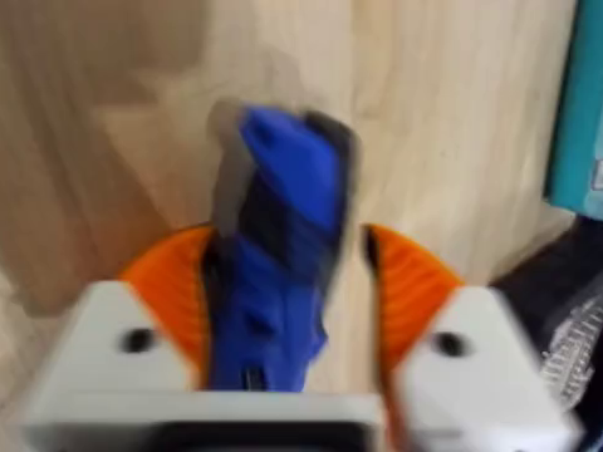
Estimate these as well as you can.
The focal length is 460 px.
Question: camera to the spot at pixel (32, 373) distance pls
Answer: around 17.6 cm

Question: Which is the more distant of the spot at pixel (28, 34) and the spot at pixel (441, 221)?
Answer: the spot at pixel (441, 221)

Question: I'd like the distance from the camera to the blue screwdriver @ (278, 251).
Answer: around 18.4 cm

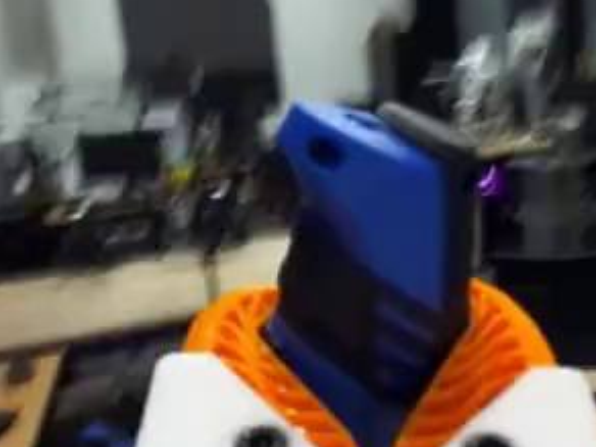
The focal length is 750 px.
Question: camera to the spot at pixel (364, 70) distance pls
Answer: around 585.8 cm

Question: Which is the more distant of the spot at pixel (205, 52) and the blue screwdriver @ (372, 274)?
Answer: the spot at pixel (205, 52)

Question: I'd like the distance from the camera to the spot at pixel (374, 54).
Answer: around 584.4 cm

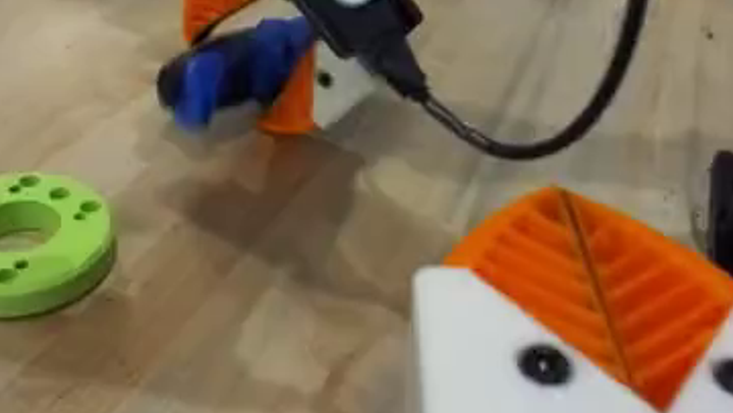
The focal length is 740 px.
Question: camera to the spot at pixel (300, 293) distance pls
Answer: around 38.5 cm

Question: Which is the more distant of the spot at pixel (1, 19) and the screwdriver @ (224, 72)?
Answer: the spot at pixel (1, 19)

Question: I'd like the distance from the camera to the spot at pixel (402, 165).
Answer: around 48.4 cm

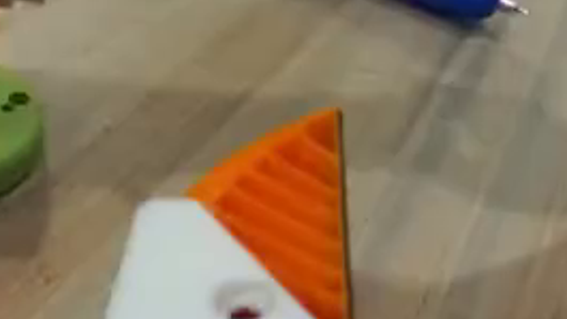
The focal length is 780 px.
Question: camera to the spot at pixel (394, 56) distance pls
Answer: around 52.2 cm

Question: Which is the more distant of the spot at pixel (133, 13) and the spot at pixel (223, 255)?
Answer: the spot at pixel (133, 13)

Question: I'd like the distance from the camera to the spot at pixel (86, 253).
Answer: around 34.7 cm

